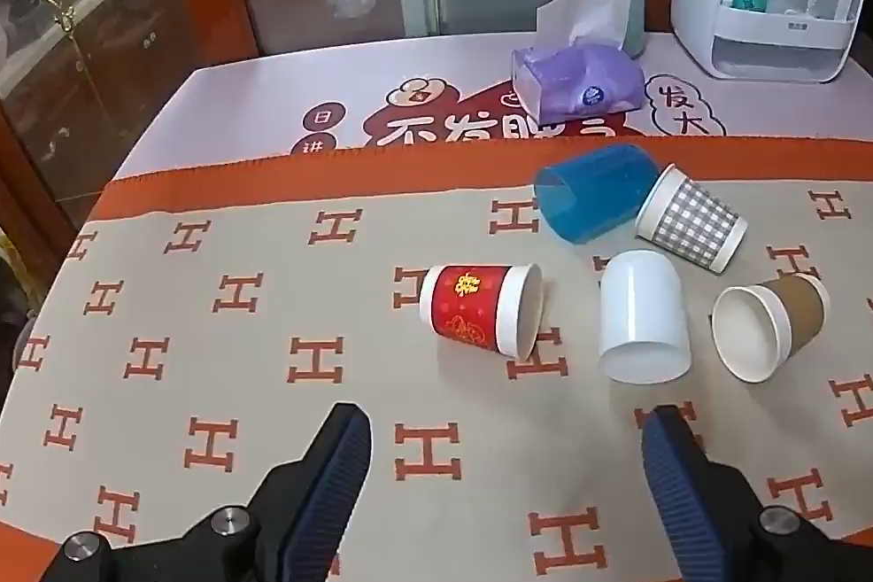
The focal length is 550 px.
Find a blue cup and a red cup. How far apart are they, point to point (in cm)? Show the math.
Blue cup: pixel (589, 195), depth ~ 47.2 cm
Red cup: pixel (490, 306), depth ~ 38.4 cm
Offset in the image plane ~ 12.3 cm
Depth offset = 47.2 - 38.4 = 8.8 cm
Total distance = sqrt(offset in the image plane**2 + depth offset**2) = sqrt(12.3**2 + 8.8**2) = 15.1 cm
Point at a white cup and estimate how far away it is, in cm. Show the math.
Pixel: (643, 303)
Edge pixels: (645, 251), (645, 384)
Size in pixels = 384 - 251 = 133 px
Actual size ~ 10.3 cm
Depth = focal length * actual size / size in pixels = 550 * 10.3 / 133 = 42.6 cm
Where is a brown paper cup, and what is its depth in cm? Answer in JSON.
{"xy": [766, 322], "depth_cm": 37.0}
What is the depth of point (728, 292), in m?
0.398
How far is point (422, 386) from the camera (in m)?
0.409
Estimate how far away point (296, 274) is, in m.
0.484
